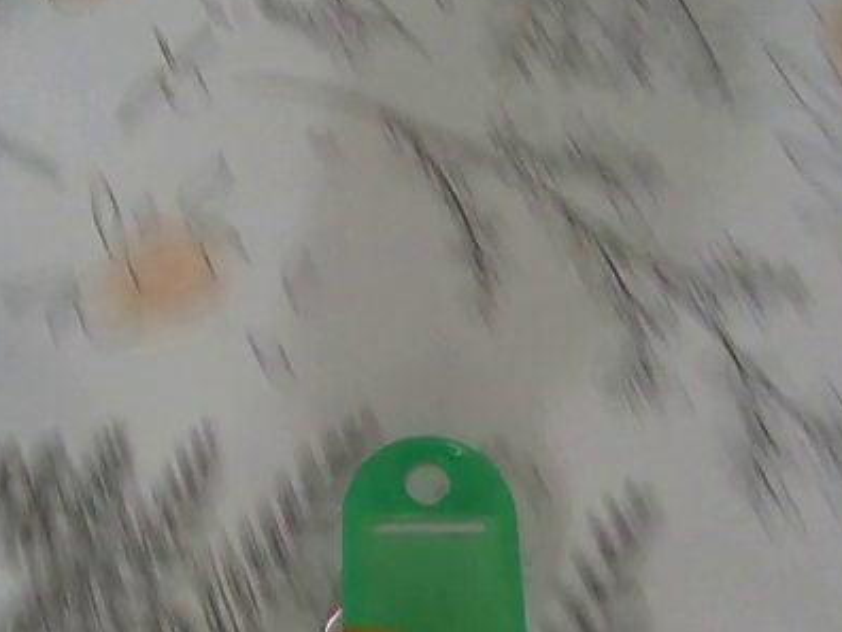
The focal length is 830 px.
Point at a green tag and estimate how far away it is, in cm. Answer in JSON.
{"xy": [430, 554], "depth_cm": 10.1}
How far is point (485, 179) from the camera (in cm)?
12.3
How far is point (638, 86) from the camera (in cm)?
12.9
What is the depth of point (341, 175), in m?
0.123
